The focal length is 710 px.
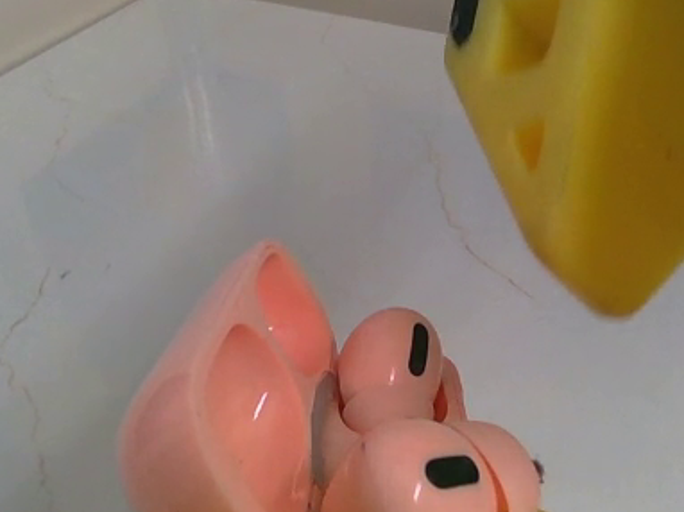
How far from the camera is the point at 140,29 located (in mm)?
685

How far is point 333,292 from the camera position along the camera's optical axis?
0.399 m

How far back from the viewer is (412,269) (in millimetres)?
413

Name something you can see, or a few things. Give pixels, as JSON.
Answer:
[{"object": "salmon-pink charging case", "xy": [217, 425]}]

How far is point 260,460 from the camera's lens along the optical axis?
0.070 m

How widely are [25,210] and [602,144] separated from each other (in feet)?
1.511

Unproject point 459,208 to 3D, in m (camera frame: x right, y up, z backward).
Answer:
(0.076, 0.031, -0.456)

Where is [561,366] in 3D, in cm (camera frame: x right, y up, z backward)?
(11.2, -5.6, -35.2)

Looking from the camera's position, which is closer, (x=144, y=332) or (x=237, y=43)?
(x=144, y=332)

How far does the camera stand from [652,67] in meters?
0.073

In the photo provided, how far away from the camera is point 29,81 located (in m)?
0.608

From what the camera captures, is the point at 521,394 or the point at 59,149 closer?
the point at 521,394

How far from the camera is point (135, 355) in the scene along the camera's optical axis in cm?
36.9

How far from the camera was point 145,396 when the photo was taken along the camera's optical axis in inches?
2.58

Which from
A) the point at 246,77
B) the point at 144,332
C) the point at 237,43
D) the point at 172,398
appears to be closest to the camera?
the point at 172,398

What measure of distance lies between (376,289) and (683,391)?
169 millimetres

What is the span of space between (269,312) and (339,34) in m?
0.608

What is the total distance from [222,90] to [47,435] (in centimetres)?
33.8
